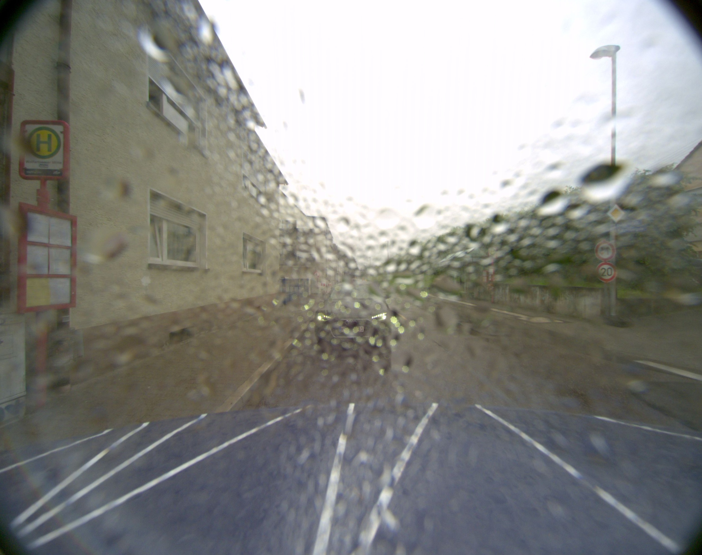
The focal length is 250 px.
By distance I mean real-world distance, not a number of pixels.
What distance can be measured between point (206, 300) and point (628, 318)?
12059 mm

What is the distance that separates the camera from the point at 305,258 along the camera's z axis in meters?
27.4

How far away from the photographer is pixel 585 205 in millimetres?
9668

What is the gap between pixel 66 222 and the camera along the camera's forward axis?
3.16 meters

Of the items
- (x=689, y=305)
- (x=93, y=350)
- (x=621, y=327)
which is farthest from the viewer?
(x=689, y=305)

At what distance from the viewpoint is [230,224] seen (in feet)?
24.5

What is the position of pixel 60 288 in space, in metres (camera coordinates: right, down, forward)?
(-3.25, 0.09, 2.75)

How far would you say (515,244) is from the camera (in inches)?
577

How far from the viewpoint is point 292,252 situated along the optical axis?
2908 cm

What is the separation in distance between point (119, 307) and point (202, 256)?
2.47m

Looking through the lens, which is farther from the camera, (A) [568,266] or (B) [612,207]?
(A) [568,266]

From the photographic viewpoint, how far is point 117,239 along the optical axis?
152 inches

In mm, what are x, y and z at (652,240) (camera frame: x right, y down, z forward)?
(9585, -1277, 7877)

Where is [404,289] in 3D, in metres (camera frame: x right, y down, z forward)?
(6.00, 1.01, 28.39)

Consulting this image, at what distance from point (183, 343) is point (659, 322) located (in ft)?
42.1

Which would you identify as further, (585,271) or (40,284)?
(585,271)

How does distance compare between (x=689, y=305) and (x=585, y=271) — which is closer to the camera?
(x=689, y=305)

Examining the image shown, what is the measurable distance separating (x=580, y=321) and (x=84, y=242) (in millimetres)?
12331

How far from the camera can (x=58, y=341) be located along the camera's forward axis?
2983mm

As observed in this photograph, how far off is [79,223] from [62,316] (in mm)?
1357

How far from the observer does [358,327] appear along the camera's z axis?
16.6 ft

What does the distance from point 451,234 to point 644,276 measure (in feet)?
48.0

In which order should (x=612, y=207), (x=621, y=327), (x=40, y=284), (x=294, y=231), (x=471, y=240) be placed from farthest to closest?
(x=294, y=231), (x=471, y=240), (x=612, y=207), (x=621, y=327), (x=40, y=284)
